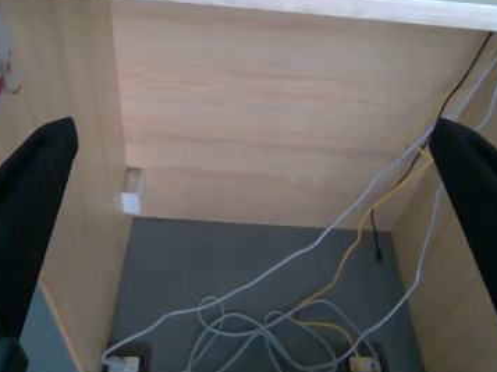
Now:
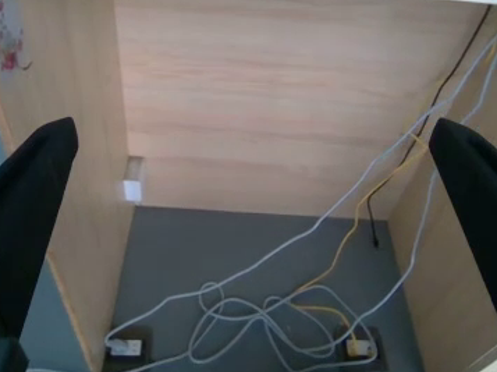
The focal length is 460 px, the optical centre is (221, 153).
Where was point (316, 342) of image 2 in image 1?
[319, 359]
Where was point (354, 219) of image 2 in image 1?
[357, 231]
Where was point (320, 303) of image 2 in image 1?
[323, 318]
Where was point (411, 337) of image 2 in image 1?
[415, 354]
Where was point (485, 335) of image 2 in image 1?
[493, 354]
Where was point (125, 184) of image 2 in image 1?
[123, 196]
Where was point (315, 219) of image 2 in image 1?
[318, 231]
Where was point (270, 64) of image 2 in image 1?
[272, 76]
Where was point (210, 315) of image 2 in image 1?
[210, 331]
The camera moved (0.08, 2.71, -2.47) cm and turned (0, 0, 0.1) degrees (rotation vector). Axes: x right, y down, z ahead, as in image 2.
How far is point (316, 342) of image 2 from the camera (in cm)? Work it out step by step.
In image 1: (319, 359)
Lens distortion: small
Without the rotation = (319, 359) rotated by (0, 0, -0.1) degrees = (319, 359)
Parallax in y = 359 - 342 = 17 px
Pixels from centre = 359 - 153 = 206 px
Depth = (focal length * move down - pixels from centre * move ahead) / parallax = (460 * 2.71 - 206 * (-2.47)) / 17 = (1246.6 - (-508.82)) / 17 = 1755.42 / 17 = 103.3 cm
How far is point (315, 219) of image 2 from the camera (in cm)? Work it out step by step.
In image 1: (318, 231)
Lens distortion: small
Without the rotation = (318, 231) rotated by (0, 0, -0.1) degrees = (318, 231)
Parallax in y = 231 - 219 = 12 px
Pixels from centre = 231 - 153 = 78 px
Depth = (focal length * move down - pixels from centre * move ahead) / parallax = (460 * 2.71 - 78 * (-2.47)) / 12 = (1246.6 - (-192.66)) / 12 = 1439.26 / 12 = 119.9 cm
